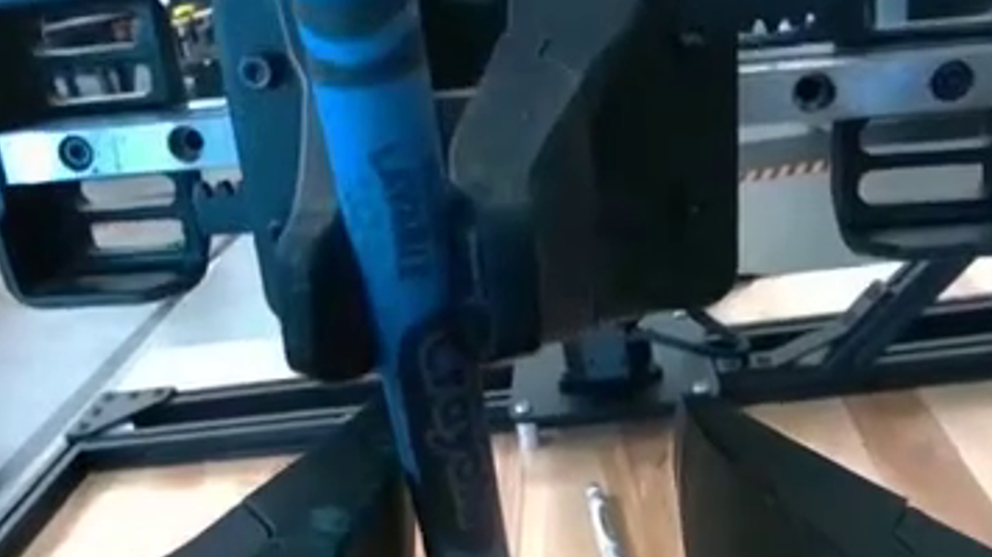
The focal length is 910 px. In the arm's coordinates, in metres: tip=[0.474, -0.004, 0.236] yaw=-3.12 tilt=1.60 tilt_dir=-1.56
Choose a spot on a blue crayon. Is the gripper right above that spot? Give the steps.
Blue crayon: at (405, 249)
Going straight down, the gripper lands at: (557, 441)
Offset right in the image ≈ -0.010 m
Offset up in the image ≈ -0.028 m (measured parallel to the ground, though from here the point appears above the landing spot)
Image right, in the arm's axes = (cos(yaw), sin(yaw)) = (cos(-3.12), sin(-3.12)) = (-1.000, -0.022)
Image up, in the arm's axes = (-sin(yaw), cos(yaw)) = (0.022, -1.000)
Move = offset right * image right + offset up * image up = -0.010 * (-1.000, -0.022) + (-0.028) * (0.022, -1.000) = (0.009, 0.028) m
New position = tip + move = (0.474, -0.004) + (0.009, 0.028) = (0.483, 0.024) m
Length of the move = sqrt(0.009^2 + 0.028^2) = 0.029 m
Lined up (within 0.02 m)? 0.029 >= 0.02, so no
